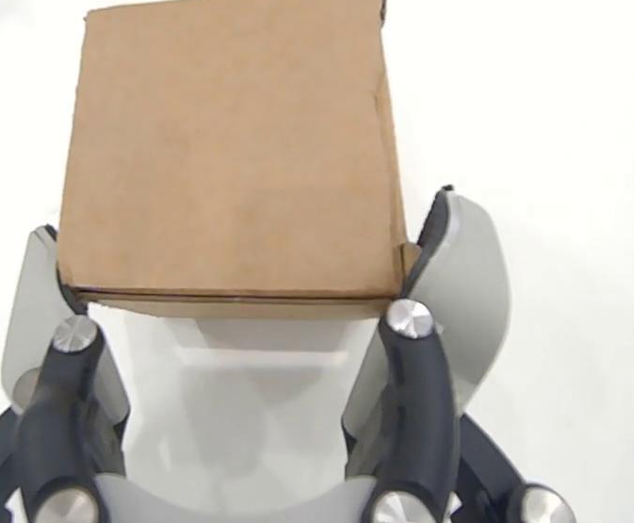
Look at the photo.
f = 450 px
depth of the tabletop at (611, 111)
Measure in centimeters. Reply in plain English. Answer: The tabletop at (611, 111) sits 19.4 centimeters from the camera.
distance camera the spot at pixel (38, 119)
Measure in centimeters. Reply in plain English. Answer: The z-distance from the camera to the spot at pixel (38, 119) is 19.1 centimeters.
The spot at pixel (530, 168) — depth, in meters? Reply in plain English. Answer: The distance from the camera to the spot at pixel (530, 168) is 0.189 meters.
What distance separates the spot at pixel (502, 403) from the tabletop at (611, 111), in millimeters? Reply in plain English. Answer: distance from the spot at pixel (502, 403) to the tabletop at (611, 111) is roughly 130 millimeters
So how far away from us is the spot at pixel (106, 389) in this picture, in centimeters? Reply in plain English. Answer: The range from the camera to the spot at pixel (106, 389) is 8.7 centimeters.
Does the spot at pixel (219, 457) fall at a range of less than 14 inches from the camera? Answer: Yes
